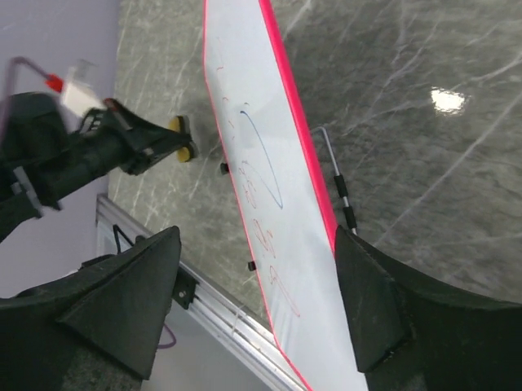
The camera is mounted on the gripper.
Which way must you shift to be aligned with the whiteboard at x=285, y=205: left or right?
Right.
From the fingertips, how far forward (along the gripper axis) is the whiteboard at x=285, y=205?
About 6.4 cm.
